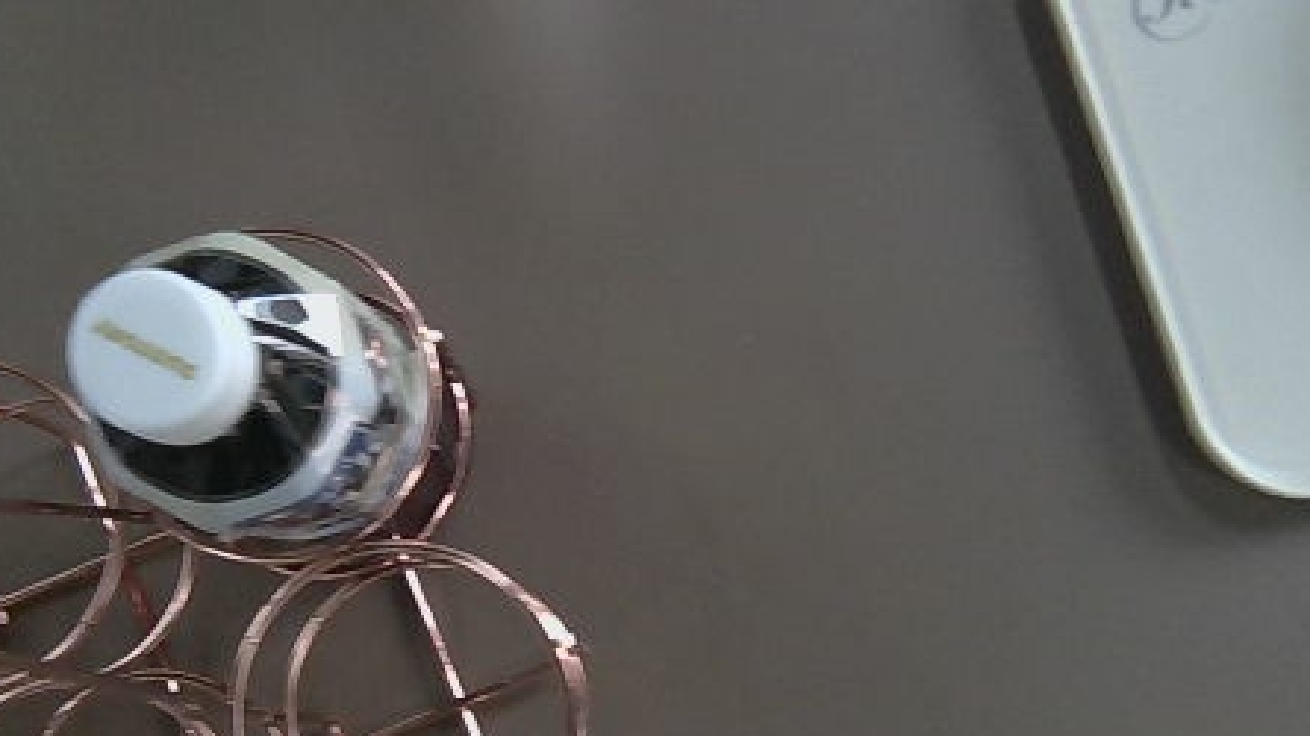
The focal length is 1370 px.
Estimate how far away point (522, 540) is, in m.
0.454
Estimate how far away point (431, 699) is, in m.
0.450
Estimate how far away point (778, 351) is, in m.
0.455
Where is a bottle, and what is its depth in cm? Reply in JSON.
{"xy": [251, 398], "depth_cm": 25.3}
